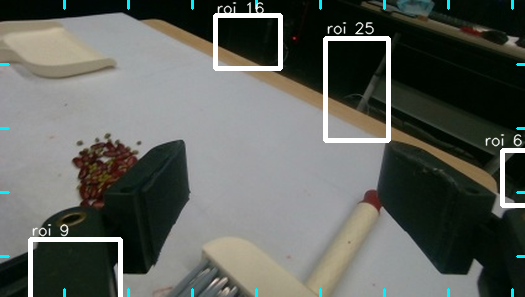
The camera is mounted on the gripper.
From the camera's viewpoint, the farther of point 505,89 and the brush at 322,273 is point 505,89.
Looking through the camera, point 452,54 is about 129.4 cm away.
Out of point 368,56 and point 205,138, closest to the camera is point 205,138.
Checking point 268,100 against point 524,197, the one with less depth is point 268,100.
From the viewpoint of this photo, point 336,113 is 48.1 cm away.
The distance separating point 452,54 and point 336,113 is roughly 120.2 cm.
